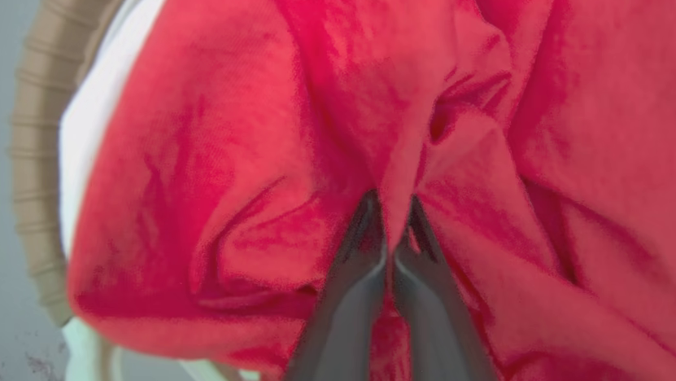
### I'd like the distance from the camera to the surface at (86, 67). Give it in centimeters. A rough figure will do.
10 centimeters

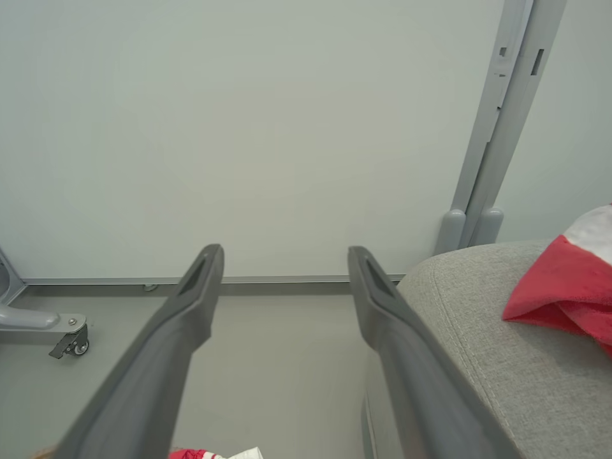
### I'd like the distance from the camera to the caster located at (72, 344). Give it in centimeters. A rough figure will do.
57 centimeters

